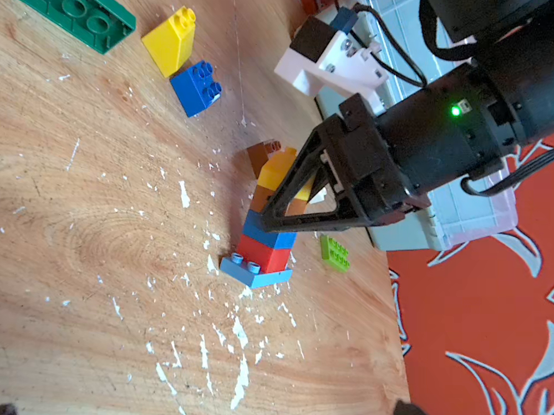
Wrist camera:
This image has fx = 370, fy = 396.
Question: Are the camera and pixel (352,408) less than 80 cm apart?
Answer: yes

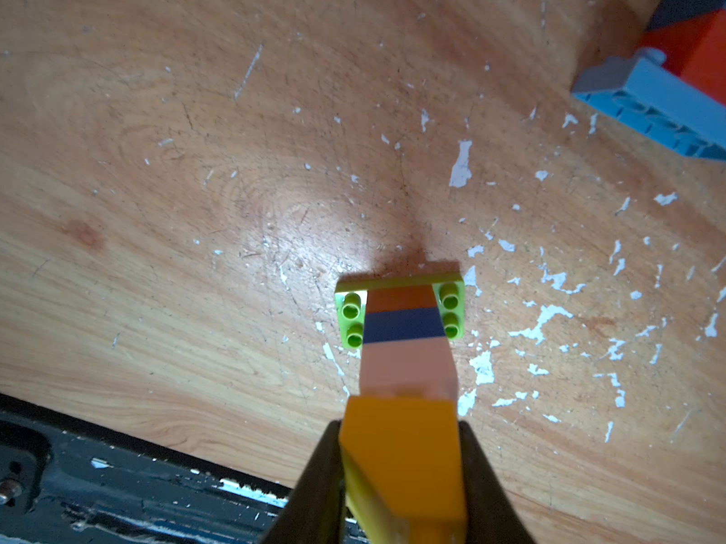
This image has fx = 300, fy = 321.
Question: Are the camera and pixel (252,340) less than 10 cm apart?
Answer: no

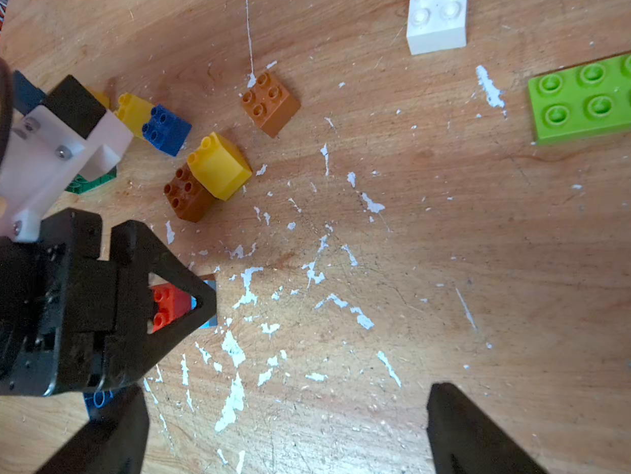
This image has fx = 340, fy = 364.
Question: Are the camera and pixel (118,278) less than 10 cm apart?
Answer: no

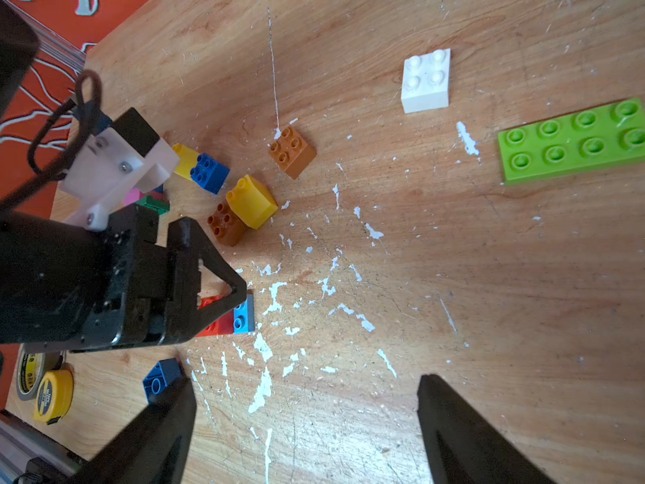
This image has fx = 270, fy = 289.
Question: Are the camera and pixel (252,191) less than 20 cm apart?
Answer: no

